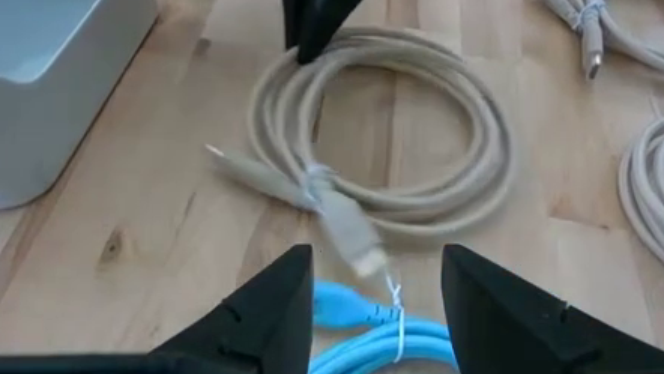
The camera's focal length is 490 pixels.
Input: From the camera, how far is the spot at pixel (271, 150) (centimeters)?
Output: 26.8 cm
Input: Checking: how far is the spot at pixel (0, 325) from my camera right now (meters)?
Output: 0.205 m
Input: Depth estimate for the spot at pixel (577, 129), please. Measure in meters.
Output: 0.300 m
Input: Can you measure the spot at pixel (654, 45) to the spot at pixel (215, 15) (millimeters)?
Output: 305 mm
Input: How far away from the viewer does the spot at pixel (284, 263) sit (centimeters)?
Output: 9.5 cm
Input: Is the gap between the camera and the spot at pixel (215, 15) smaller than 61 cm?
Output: yes
